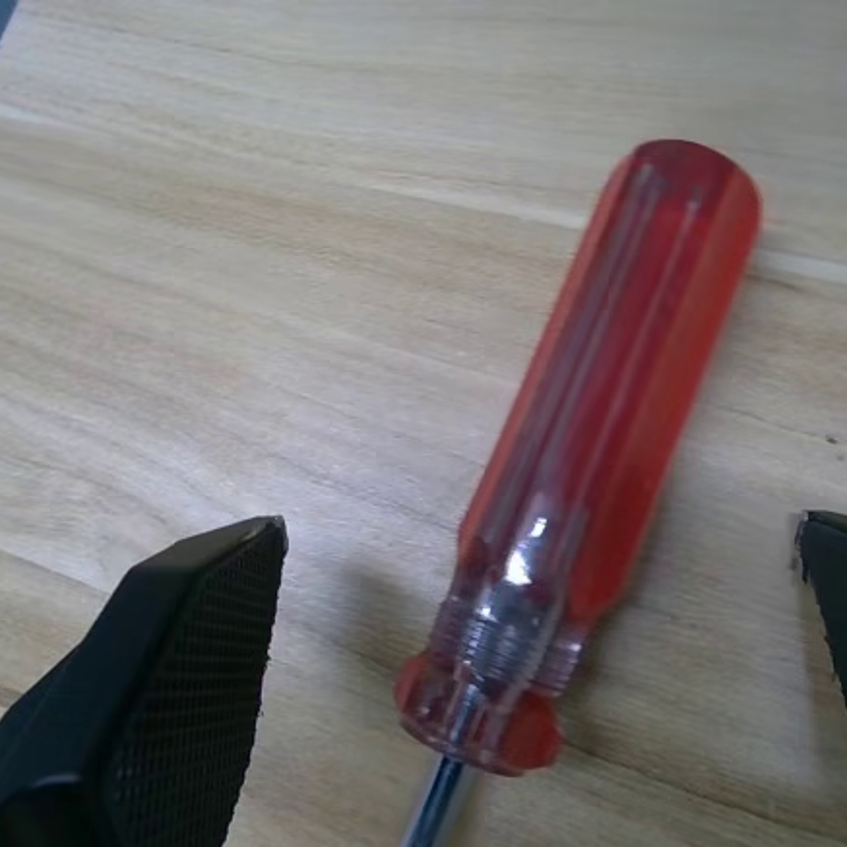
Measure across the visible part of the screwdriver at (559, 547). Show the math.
Physical span: about 2.3 cm
Edges: (468, 510), (628, 575)
Span in the image = sqrt((628 - 468)^2 + (575 - 510)^2) = 173 px
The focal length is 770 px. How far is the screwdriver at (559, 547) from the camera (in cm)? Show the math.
Distance from the camera = focal length * physical span / span in the image = 770 * 2.3 / 173 = 10.2 cm
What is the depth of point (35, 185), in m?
0.158
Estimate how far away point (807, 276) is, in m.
0.115
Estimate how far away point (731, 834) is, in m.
0.101
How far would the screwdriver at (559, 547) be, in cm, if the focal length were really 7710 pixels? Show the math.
Distance from the camera = focal length * physical span / span in the image = 7710 * 2.3 / 173 = 102.5 cm
